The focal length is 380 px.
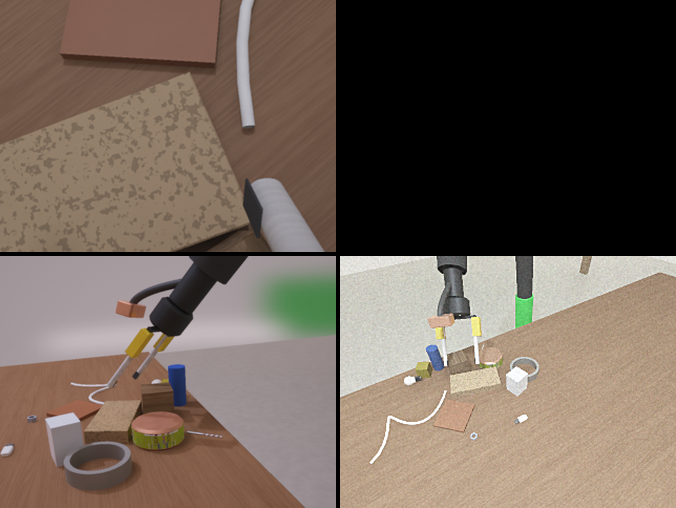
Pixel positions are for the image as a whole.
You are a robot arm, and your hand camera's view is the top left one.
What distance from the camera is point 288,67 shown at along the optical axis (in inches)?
8.00

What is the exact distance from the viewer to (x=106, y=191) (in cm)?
16.9

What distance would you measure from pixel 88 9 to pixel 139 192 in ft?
0.360

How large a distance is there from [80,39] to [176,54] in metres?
0.054

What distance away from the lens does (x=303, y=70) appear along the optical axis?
203 mm

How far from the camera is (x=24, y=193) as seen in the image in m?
0.171

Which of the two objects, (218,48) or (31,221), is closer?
(31,221)

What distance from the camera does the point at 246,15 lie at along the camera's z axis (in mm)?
206

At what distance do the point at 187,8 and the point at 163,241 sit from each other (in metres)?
0.123

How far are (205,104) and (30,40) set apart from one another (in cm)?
10.9

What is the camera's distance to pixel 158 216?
165 mm

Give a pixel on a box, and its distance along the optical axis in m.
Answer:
(95,190), 0.169 m

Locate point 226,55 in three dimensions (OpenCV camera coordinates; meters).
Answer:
(0.031, -0.038, 0.207)

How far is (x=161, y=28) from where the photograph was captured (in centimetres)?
20.6

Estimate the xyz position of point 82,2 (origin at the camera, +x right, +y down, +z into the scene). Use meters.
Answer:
(-0.048, -0.071, 0.214)

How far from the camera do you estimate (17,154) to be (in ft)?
0.577

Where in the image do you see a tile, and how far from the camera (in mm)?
(144, 19), 208 mm
